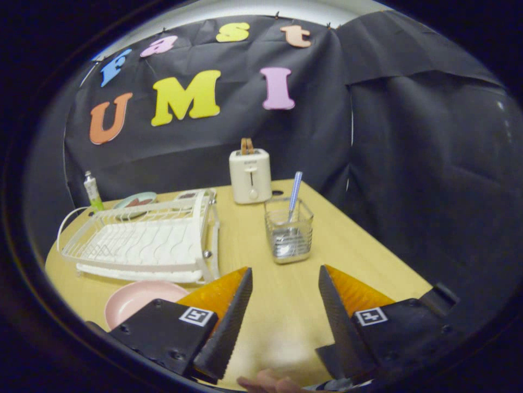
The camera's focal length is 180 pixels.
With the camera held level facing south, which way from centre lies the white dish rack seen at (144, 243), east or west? east
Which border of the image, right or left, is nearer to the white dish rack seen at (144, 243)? left
